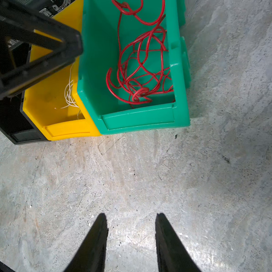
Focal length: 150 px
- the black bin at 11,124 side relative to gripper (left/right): left
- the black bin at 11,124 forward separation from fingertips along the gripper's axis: 230 millimetres
